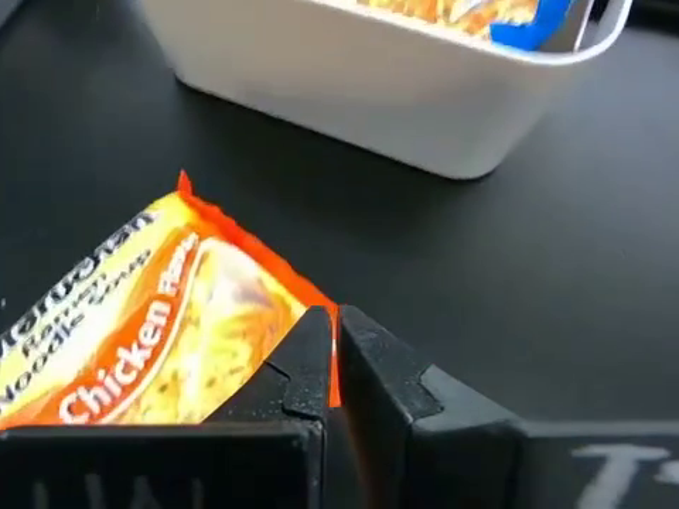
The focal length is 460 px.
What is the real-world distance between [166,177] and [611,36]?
186 mm

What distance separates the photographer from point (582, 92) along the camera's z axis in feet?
0.804

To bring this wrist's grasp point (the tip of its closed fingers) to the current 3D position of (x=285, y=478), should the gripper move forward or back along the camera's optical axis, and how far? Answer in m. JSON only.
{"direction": "back", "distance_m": 0.075}

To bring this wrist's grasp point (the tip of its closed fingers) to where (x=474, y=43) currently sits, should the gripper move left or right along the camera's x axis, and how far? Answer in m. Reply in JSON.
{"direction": "right", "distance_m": 0.040}

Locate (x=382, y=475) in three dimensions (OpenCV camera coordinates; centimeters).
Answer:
(0.7, 3.4, 7.2)

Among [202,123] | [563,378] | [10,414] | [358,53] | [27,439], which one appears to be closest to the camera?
[27,439]

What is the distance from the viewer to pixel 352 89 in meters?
0.182

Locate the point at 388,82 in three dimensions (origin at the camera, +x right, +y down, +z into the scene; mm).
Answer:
(18, -63, 171)

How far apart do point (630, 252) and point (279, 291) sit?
15.7 cm

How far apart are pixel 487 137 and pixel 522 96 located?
27 millimetres

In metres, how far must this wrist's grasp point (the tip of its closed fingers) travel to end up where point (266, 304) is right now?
0.050

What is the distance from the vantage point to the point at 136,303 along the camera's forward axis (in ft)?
0.485

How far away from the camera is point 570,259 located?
0.209m

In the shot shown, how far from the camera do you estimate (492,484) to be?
41mm

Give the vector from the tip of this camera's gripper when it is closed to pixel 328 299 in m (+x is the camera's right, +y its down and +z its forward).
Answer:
(-0.005, 0.001, 0.086)

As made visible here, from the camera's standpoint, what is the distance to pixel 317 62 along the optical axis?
17.6 centimetres

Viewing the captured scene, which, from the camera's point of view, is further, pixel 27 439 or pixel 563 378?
pixel 563 378

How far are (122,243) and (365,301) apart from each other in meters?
0.100

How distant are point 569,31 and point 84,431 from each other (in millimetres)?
186

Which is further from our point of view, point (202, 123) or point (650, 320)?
point (202, 123)

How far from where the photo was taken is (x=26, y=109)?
9.05 inches

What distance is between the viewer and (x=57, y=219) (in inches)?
8.14

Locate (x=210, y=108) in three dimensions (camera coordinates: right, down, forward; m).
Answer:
(-0.068, -0.076, 0.234)

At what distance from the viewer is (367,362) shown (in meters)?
0.077

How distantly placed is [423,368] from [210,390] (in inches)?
3.70

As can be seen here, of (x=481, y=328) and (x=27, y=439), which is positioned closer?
(x=27, y=439)

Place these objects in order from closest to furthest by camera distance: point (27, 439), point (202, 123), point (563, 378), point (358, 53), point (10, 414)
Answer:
point (27, 439), point (10, 414), point (358, 53), point (563, 378), point (202, 123)
